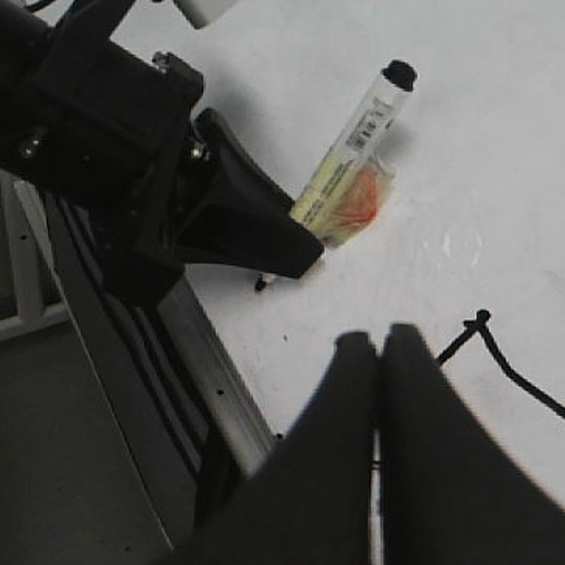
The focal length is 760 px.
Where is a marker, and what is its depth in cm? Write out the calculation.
Location: (385, 98)
Endpoints: (304, 226), (405, 64)
Size in the image = √((405 - 304)² + (226 - 64)²) = 191 px
True size ≈ 8.6 cm
Depth = focal length · true size / size in the image = 760 · 8.6 / 191 = 34.2 cm
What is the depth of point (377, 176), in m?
0.354
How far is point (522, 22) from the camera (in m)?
0.346
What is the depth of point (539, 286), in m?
0.300
